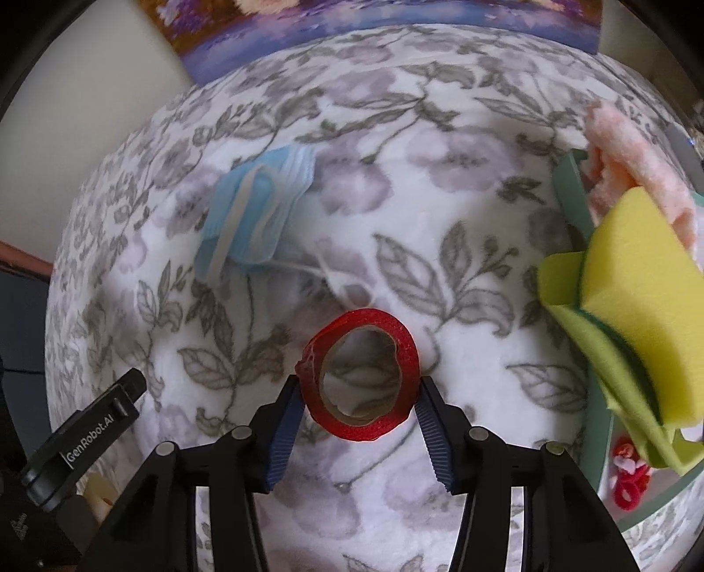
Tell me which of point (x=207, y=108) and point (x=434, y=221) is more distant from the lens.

Point (x=207, y=108)

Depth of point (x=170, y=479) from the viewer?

0.051 metres

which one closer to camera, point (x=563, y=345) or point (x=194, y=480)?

Point (x=194, y=480)

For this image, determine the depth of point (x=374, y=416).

0.116 metres

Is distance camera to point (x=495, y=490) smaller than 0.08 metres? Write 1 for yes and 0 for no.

1

